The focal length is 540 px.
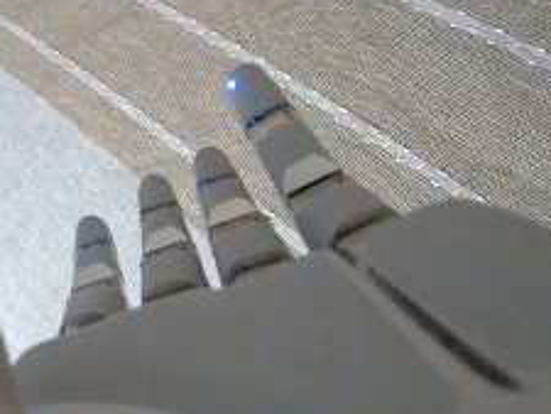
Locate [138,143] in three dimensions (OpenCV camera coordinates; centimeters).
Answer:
(-15.0, -6.5, 60.1)

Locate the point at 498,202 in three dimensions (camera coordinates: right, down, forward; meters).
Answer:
(0.155, -0.007, 0.512)

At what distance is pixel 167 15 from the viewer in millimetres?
601

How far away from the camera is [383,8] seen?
54.3cm

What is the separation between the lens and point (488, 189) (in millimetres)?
514

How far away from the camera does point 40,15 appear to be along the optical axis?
0.656 meters

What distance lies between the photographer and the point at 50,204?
24.89 inches

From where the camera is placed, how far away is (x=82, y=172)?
2.043ft

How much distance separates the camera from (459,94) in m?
0.523

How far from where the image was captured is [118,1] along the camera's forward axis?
24.45 inches

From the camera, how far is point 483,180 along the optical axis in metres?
0.515

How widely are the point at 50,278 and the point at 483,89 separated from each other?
0.464 m

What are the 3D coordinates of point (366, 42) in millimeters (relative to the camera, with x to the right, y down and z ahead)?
(73, -137, 544)
